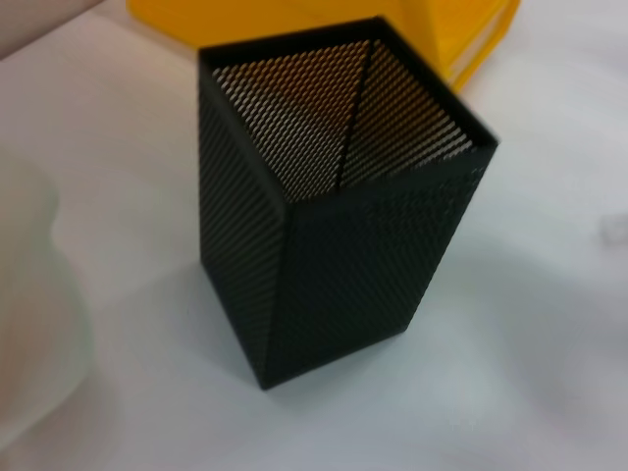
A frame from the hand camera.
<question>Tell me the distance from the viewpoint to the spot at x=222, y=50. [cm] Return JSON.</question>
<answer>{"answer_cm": 19.2}</answer>
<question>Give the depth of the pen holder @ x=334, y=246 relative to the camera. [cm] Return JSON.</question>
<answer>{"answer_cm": 18.3}</answer>
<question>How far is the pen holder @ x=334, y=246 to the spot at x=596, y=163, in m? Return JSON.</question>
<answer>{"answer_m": 0.238}</answer>
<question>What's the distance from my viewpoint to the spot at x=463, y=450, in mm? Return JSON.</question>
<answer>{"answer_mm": 236}</answer>
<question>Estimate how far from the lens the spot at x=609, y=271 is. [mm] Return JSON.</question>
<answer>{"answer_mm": 302}</answer>
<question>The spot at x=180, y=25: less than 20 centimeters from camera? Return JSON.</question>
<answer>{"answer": false}</answer>
